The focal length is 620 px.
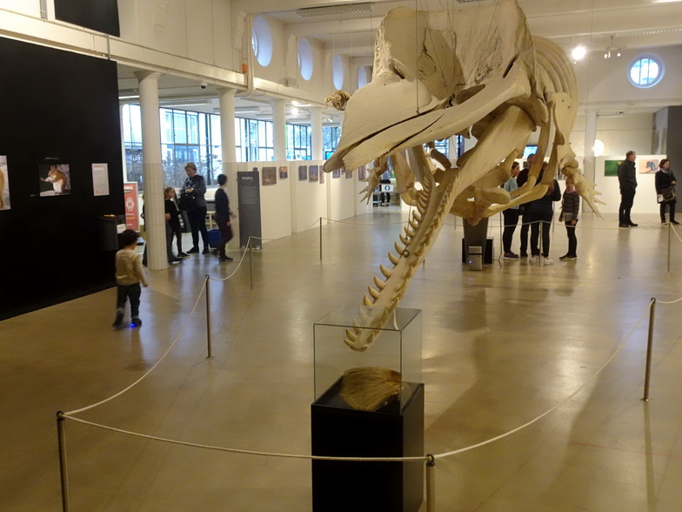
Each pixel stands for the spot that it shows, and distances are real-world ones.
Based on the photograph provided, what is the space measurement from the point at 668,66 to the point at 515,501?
21.2 m

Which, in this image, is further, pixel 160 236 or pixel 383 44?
pixel 160 236

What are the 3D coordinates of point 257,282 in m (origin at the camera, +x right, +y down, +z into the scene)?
(-1.38, 0.44, 10.17)

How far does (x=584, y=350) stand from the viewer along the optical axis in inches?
255

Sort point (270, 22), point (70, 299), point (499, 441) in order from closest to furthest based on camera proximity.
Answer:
1. point (499, 441)
2. point (70, 299)
3. point (270, 22)

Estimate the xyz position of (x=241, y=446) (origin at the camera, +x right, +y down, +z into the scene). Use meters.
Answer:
(-0.71, 1.36, 4.45)

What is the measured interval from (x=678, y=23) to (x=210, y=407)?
54.5 feet

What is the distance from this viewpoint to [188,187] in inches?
497

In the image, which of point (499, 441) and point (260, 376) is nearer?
point (499, 441)

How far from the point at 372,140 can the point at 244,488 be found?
2.28m

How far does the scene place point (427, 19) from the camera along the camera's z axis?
525cm

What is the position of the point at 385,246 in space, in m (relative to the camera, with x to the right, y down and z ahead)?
(1.01, -0.21, 13.96)

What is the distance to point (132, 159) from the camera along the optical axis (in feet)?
70.1

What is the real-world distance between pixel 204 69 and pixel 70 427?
9368 millimetres

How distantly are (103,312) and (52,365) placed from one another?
7.45 feet

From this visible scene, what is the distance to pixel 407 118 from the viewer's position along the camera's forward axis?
3.80 metres

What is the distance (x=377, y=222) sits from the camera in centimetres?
1941

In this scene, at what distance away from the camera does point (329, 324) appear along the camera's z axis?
11.1 ft

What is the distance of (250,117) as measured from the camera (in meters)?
28.3

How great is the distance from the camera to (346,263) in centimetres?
1185

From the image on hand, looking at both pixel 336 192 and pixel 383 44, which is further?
pixel 336 192

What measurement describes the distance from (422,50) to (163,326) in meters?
4.63

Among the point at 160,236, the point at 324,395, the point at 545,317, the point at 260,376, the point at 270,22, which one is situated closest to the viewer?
the point at 324,395
